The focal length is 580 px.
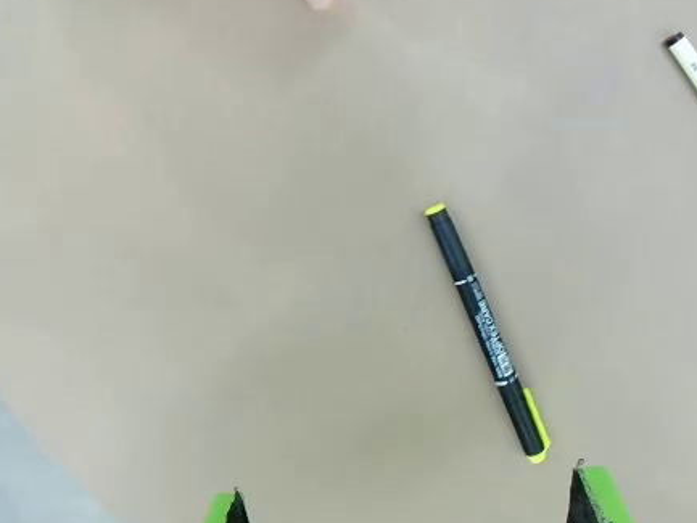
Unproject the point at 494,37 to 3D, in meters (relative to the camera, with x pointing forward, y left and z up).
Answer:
(0.236, -0.062, 0.098)

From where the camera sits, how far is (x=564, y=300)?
0.255m

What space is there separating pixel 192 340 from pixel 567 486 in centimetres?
20.7

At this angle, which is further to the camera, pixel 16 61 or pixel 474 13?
pixel 16 61

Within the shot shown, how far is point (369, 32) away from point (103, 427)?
24.4 centimetres

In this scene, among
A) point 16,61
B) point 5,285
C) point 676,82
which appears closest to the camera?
point 676,82

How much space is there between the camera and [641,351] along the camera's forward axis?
255 mm

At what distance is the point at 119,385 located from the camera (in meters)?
0.287

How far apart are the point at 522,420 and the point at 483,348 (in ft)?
0.136

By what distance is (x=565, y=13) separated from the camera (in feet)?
0.755

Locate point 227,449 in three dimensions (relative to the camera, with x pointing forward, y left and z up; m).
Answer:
(0.288, 0.064, -0.097)

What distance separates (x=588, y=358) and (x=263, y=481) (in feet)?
0.582

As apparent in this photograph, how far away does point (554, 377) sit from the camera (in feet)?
0.860

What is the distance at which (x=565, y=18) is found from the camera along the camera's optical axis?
23.1cm

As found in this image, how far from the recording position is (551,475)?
0.272 meters

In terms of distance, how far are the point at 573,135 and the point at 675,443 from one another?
0.168 m

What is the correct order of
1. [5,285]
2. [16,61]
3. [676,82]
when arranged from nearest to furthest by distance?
[676,82] → [16,61] → [5,285]

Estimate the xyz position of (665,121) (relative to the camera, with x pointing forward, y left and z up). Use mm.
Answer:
(234, -143, 67)

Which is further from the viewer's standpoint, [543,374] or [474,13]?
[543,374]

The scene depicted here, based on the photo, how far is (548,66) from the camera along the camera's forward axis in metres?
0.236

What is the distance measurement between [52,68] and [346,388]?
0.720ft

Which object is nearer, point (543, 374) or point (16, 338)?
point (543, 374)

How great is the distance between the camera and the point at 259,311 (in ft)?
0.889
